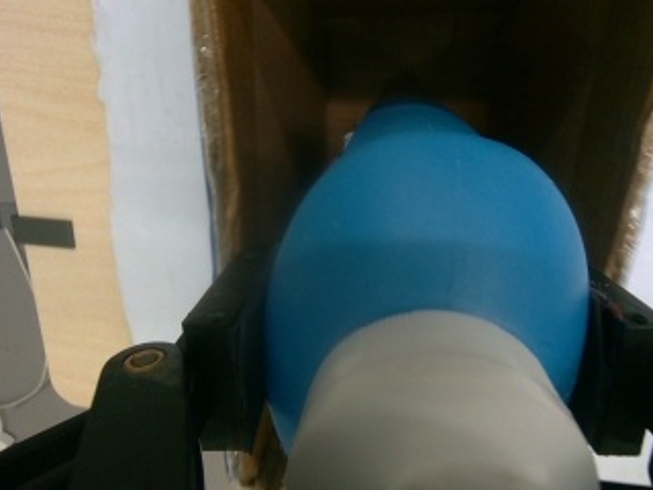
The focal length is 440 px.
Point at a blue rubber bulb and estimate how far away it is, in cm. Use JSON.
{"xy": [433, 227], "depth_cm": 6.9}
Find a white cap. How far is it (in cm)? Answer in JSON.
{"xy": [437, 413], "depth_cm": 4.7}
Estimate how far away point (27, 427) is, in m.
1.145
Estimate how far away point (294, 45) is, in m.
0.164
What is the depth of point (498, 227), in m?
0.070
